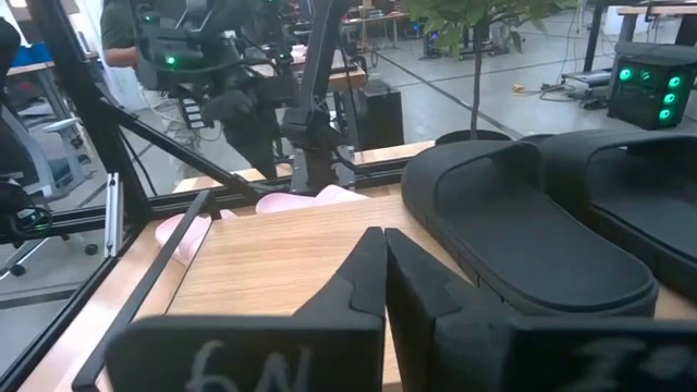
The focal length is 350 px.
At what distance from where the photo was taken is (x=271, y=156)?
0.484m

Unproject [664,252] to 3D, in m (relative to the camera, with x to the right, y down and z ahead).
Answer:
(0.180, 0.032, 0.198)

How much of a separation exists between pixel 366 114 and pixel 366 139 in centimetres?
18.5

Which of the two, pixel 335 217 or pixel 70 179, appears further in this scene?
pixel 70 179

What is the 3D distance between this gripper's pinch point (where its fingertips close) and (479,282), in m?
0.131

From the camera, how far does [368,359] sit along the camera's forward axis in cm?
3.5

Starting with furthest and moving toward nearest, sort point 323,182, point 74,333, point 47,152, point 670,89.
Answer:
1. point 670,89
2. point 47,152
3. point 323,182
4. point 74,333

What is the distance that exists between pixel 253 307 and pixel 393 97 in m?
2.463

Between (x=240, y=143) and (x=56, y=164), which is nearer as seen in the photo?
(x=240, y=143)

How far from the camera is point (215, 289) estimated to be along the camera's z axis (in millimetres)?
258

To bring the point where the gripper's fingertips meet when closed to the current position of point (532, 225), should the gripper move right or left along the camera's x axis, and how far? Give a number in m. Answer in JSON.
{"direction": "right", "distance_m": 0.113}

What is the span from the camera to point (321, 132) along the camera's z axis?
2.065ft

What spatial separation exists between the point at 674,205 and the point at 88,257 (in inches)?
104.32

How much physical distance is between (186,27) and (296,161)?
0.328m

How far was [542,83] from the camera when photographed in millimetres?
4035

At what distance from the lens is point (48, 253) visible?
7.446ft

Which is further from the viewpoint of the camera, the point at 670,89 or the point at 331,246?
the point at 670,89

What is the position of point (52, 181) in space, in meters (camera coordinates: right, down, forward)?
(-1.692, -0.077, 2.010)

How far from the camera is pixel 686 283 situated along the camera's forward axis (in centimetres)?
19.1

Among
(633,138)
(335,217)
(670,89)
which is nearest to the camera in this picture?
(633,138)

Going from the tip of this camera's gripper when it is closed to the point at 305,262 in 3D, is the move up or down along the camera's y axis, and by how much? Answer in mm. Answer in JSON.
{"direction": "down", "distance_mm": 34}

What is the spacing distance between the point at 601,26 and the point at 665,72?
1.285 m

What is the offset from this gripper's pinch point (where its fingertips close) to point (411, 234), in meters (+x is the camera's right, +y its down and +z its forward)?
(0.041, 0.013, 0.175)

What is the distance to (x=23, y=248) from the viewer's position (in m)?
2.320

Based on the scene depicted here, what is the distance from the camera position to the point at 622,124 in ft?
10.112

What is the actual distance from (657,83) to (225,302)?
408.4 centimetres

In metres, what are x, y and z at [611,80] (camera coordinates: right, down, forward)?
(2.615, -1.135, 3.457)
